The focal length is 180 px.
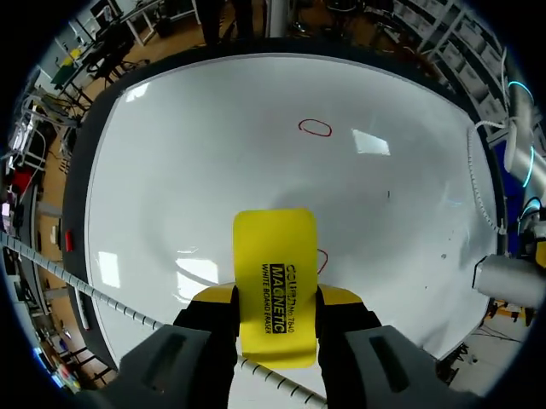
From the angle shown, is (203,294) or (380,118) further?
(380,118)

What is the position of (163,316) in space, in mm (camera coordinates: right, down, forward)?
(-137, 130, 155)

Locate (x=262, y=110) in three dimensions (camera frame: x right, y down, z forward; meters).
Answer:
(-0.018, -0.118, 0.192)

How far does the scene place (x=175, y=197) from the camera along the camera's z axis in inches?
6.92

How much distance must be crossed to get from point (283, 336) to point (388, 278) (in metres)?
0.15

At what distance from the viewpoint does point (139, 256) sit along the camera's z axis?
0.16 meters

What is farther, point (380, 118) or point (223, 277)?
point (380, 118)

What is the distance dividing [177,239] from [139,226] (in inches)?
2.37

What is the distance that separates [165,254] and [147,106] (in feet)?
0.76

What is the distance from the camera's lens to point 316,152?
0.609ft

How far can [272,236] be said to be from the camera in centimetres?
9.6

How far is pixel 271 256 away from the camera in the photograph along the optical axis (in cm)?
9.4

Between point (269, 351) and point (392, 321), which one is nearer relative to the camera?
point (269, 351)

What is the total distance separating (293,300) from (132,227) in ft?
0.68

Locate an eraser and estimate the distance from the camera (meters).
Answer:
(275,290), 0.090 meters

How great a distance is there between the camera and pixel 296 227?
97 mm

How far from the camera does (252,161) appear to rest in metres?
0.18

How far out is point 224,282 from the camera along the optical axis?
6.49 inches
